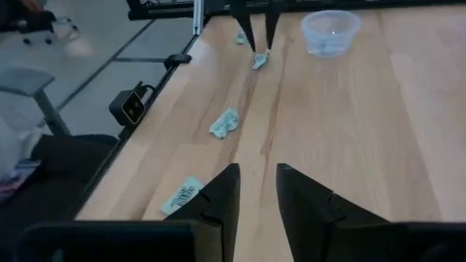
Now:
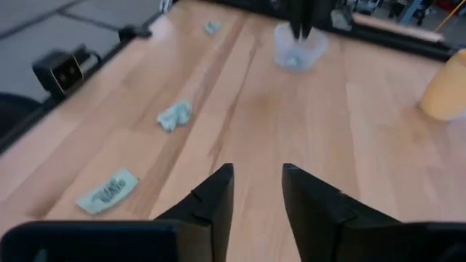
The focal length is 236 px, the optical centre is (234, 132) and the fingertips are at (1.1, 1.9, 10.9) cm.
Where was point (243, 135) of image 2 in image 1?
[290, 129]
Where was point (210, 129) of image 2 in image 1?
[258, 130]
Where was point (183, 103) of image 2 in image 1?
[230, 111]
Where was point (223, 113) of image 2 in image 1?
[268, 113]
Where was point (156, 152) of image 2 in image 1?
[214, 158]
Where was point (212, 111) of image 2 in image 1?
[257, 113]
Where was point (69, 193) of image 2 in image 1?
[153, 202]
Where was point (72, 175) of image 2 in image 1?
[153, 187]
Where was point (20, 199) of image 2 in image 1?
[120, 211]
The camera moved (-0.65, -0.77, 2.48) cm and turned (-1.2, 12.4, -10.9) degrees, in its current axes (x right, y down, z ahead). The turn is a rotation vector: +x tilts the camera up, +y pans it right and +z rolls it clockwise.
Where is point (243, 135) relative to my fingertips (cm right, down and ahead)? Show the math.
Match in image 1: (290, 129)
Lens distortion: small
With the camera's turn undone = (290, 129) rotated by (1.2, -12.4, 10.9) degrees = (238, 130)
Disparity in x = 238 − 243 = -5 px, too small to triangulate
Estimated depth ≈ 33.2 cm
Right of the camera = (x − centre x) × depth / focal length = (243 − 234) × 33.2 / 236 = 1.3 cm
Down from the camera = (y − centre y) × depth / focal length = (135 − 132) × 33.2 / 236 = 0.4 cm
From the fingertips = (right, down, depth) − fingertips = (1.3, 0.4, 33.2) − (1.1, 1.9, 10.9) = (0.2, -1.5, 22.3) cm
Between the fingers? no
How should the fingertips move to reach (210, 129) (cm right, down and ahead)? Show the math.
Match in image 1: (258, 130)
Lens distortion: small
With the camera's turn undone = (258, 130) rotated by (1.2, -12.4, 10.9) degrees = (207, 125)
Disparity in y = 125 − 129 = -4 px, too small to triangulate
Estimated depth ≈ 33.1 cm
Right of the camera = (x − centre x) × depth / focal length = (210 − 234) × 33.1 / 236 = -3.4 cm
Down from the camera = (y − centre y) × depth / focal length = (129 − 132) × 33.1 / 236 = -0.4 cm
From the fingertips = (right, down, depth) − fingertips = (-3.4, -0.4, 33.1) − (1.1, 1.9, 10.9) = (-4.5, -2.3, 22.2) cm
Between the fingers? no
